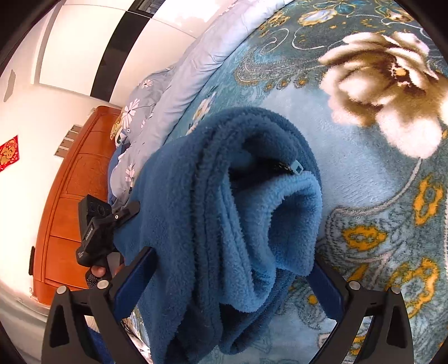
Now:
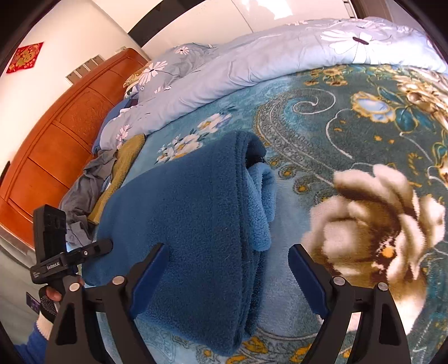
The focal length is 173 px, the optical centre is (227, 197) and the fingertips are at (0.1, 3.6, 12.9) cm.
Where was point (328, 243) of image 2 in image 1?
[352, 93]
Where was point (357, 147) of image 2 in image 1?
[323, 39]
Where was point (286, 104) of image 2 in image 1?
[253, 55]
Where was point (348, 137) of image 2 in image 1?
[312, 39]
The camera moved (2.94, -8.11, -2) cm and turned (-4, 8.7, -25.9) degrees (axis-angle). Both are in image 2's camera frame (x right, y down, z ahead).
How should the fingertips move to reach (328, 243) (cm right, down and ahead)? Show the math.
In image 1: (352, 93)
Lens distortion: too large to triangulate
Depth ≈ 12.6 cm
Right of the camera ≈ 8.7 cm
Down from the camera ≈ 4.0 cm
From the fingertips = (right, down, depth) − fingertips = (8.7, 4.0, 12.6) − (0.1, 3.6, 12.9) = (8.6, 0.4, -0.3) cm
Between the fingers? no
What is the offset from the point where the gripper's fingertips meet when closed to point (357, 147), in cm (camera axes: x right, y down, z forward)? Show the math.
In image 1: (323, 39)
Lens distortion: too large to triangulate
Depth ≈ 15.0 cm
Right of the camera ≈ 15.0 cm
Down from the camera ≈ -5.8 cm
From the fingertips = (right, down, depth) − fingertips = (15.0, -5.8, 15.0) − (0.1, 3.6, 12.9) = (14.9, -9.4, 2.1) cm
Between the fingers? no
